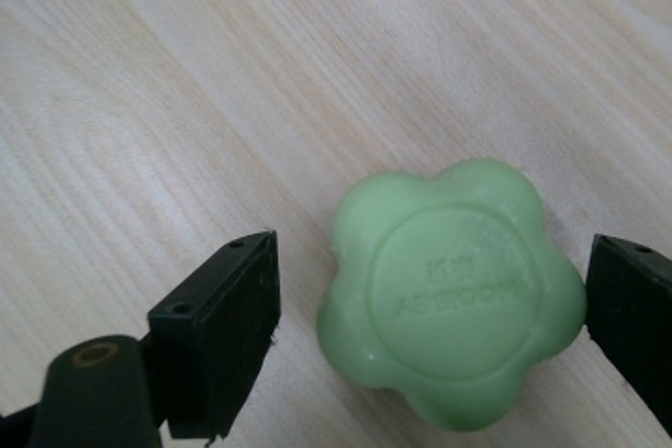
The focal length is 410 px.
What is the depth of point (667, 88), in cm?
12.9
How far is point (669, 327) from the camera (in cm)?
6.9
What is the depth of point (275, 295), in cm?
9.3
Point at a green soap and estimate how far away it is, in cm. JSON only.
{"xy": [454, 305], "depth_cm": 8.9}
